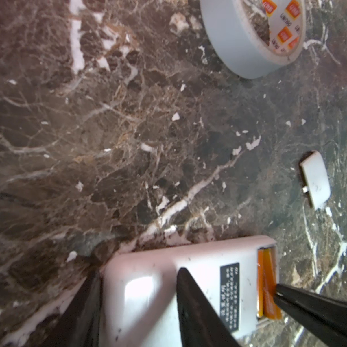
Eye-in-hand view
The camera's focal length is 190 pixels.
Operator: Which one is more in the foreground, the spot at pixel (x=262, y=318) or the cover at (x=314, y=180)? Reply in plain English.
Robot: Between the cover at (x=314, y=180) and the spot at pixel (x=262, y=318), the nearer to the camera turns out to be the spot at pixel (x=262, y=318).
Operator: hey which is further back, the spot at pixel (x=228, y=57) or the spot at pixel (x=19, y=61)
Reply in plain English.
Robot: Comparing the spot at pixel (x=228, y=57) with the spot at pixel (x=19, y=61), the object at greater depth is the spot at pixel (x=228, y=57).
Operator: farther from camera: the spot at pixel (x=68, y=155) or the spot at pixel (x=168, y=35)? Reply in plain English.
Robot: Of the spot at pixel (x=68, y=155) and the spot at pixel (x=168, y=35), the one sitting further away is the spot at pixel (x=168, y=35).
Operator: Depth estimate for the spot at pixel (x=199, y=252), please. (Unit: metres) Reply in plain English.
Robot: Measured from the camera, the spot at pixel (x=199, y=252) is 0.114m away.
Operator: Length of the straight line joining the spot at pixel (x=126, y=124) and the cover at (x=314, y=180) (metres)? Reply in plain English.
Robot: From the spot at pixel (x=126, y=124) to the cover at (x=314, y=180) it is 0.204m.
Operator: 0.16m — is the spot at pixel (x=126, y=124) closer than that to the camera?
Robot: Yes
